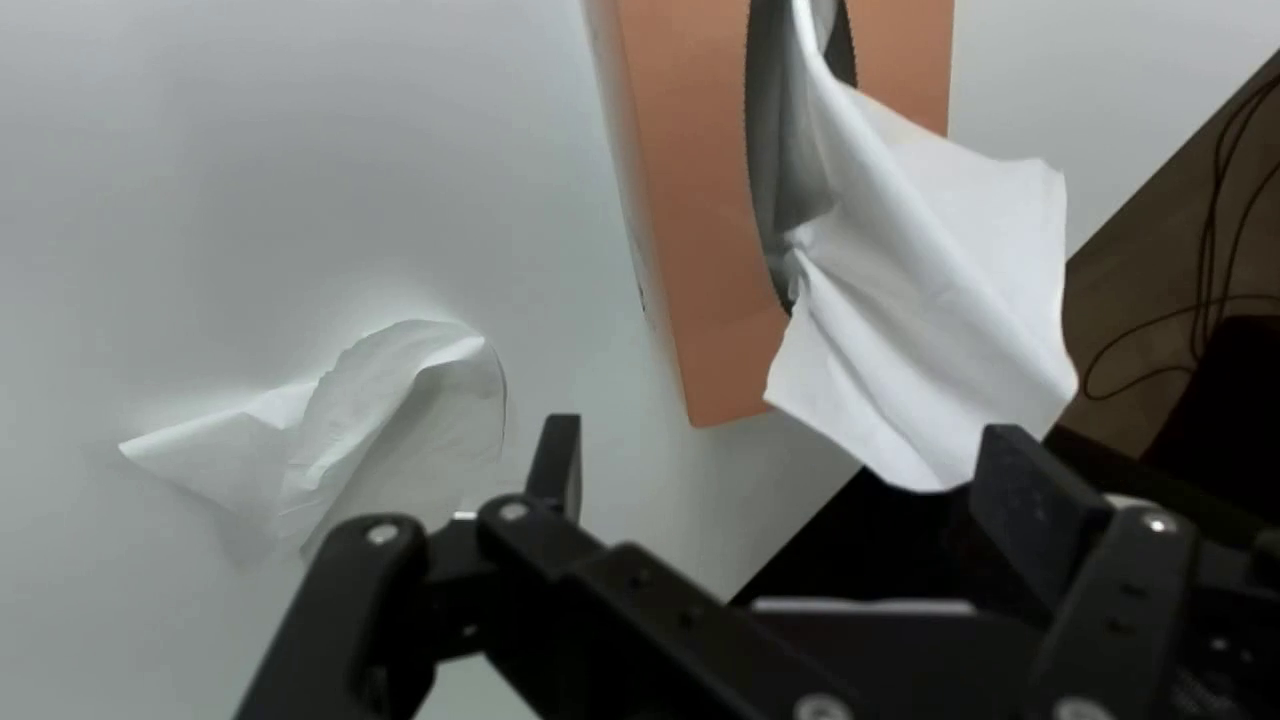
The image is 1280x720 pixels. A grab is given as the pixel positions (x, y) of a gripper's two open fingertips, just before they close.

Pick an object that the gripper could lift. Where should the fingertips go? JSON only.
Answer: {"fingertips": [[287, 378], [384, 456]]}

